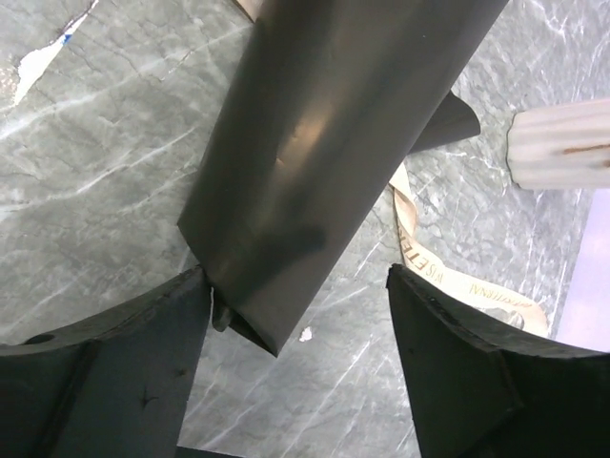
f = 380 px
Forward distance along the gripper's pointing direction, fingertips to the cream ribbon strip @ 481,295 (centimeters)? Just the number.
9.7
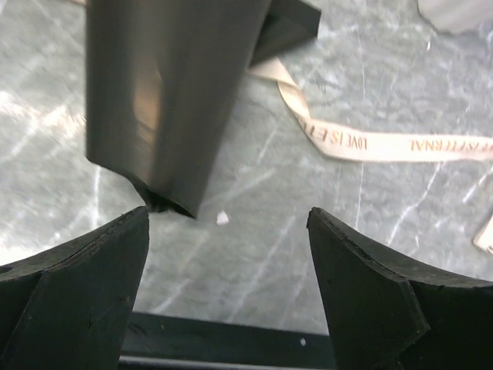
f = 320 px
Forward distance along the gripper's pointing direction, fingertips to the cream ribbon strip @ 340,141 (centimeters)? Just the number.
11.2
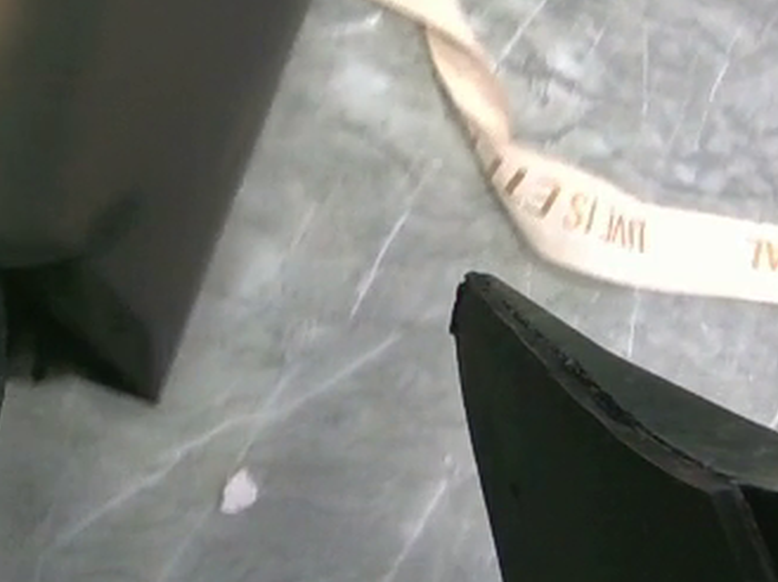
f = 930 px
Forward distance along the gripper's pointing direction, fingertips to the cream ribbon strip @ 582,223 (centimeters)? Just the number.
7.8
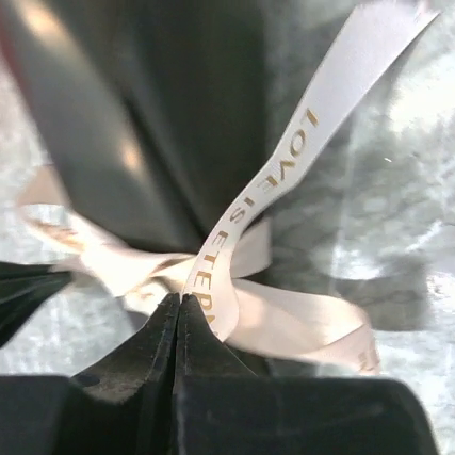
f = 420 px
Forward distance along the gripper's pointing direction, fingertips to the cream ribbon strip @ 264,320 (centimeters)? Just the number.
0.7
